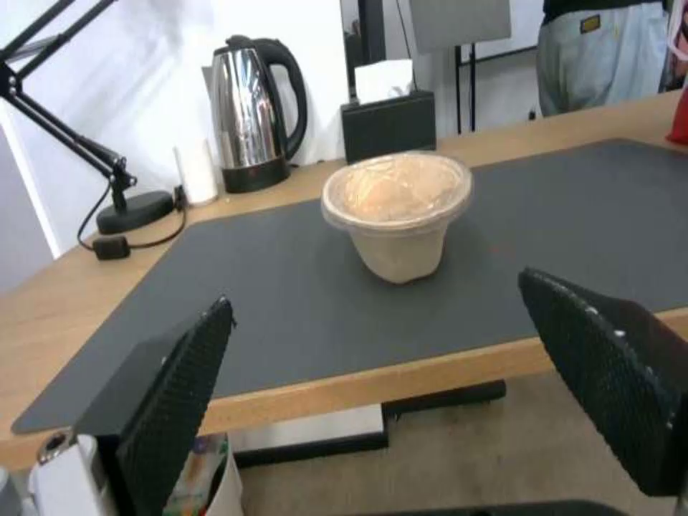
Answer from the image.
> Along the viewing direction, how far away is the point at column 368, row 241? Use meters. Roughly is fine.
About 0.30 meters from the camera.
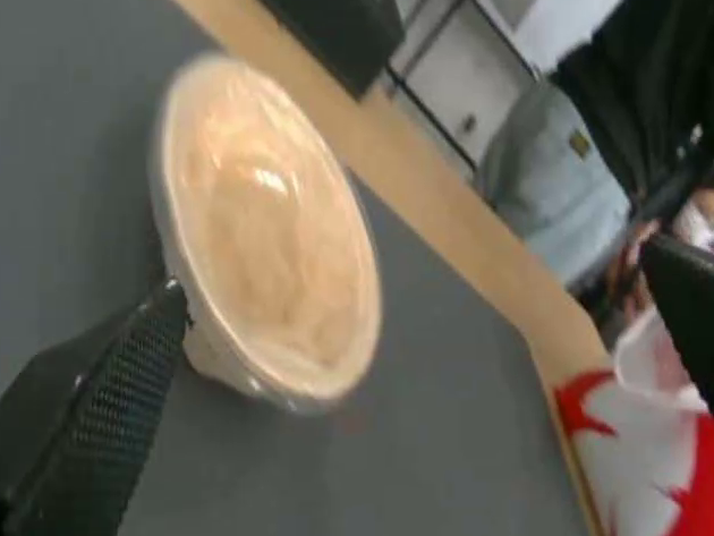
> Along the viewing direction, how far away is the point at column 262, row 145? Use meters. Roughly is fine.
About 0.37 meters from the camera.
